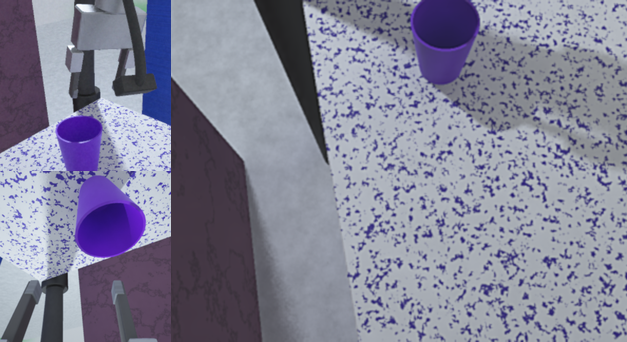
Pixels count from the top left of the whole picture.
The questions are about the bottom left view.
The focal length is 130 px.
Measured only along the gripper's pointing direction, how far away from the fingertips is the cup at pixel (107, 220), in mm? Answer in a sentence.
That'd be 126 mm.
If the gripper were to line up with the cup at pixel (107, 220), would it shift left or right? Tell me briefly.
Right, no doubt.
